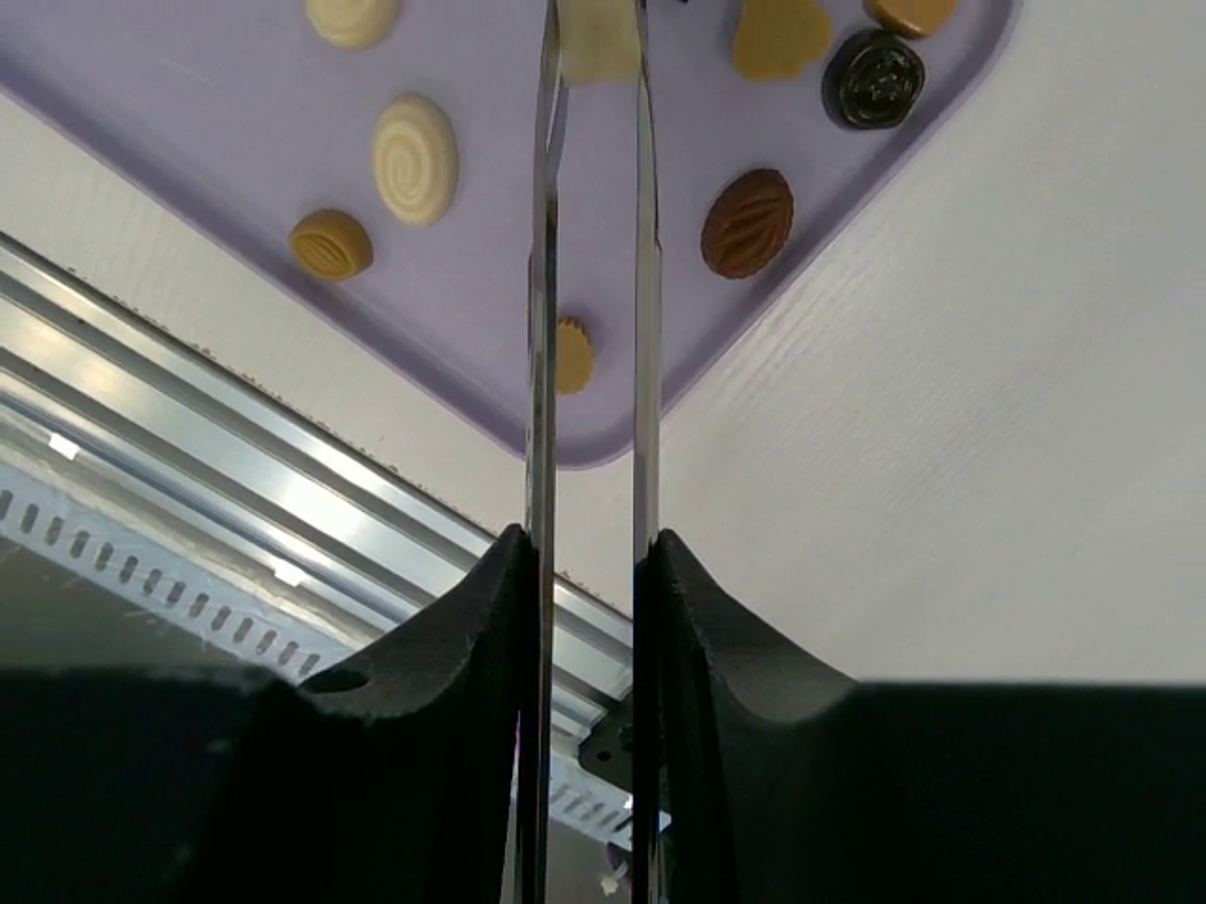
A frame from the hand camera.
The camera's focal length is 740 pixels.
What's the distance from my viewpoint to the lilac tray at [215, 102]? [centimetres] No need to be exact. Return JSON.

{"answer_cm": 23}

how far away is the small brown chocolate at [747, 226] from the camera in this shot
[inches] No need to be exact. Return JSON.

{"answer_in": 9}

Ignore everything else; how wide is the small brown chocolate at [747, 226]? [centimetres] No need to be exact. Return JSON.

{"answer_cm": 3}

